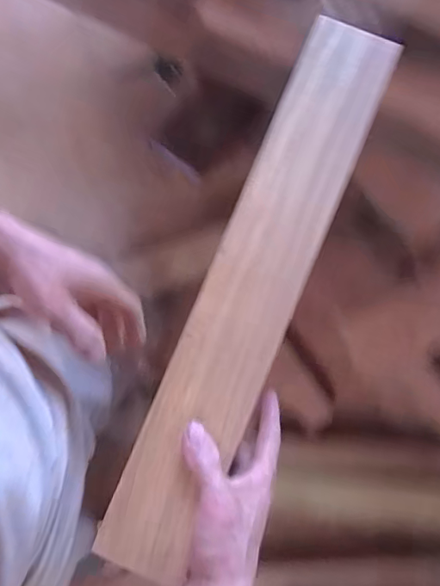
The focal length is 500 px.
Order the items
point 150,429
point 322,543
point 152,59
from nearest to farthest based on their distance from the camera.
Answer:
1. point 150,429
2. point 152,59
3. point 322,543

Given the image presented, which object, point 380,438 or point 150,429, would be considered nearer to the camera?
point 150,429

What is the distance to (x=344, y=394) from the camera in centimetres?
119.4

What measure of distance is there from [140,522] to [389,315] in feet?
2.893

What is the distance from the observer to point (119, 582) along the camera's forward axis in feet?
3.608

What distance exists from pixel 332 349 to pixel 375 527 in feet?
1.305

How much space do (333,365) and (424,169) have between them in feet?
2.169

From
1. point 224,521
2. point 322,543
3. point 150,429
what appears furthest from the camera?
point 322,543

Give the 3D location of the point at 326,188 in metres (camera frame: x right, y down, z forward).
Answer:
(0.092, -0.091, 0.440)

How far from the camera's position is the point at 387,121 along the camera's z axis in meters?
0.561

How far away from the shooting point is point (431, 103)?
53.8 centimetres

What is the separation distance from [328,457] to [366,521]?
0.152 m

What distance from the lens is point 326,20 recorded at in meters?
0.455

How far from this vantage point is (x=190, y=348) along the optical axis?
1.338ft

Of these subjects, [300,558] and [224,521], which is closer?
[224,521]

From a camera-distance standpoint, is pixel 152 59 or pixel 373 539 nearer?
pixel 152 59

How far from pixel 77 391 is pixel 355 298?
761 millimetres

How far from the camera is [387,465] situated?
3.637 feet

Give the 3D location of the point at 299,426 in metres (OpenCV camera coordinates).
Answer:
(0.189, 0.320, 1.194)

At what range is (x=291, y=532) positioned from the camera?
1095mm

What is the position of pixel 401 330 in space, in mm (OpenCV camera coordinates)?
(407, 84, 1134)

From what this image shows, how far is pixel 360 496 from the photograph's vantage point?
1093mm

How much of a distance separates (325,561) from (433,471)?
304mm
